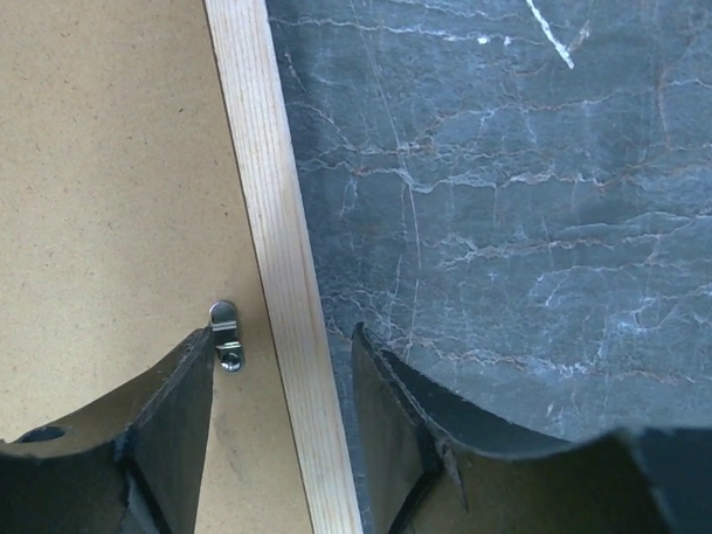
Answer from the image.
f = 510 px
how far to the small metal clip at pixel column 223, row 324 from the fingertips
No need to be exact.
About 2 cm
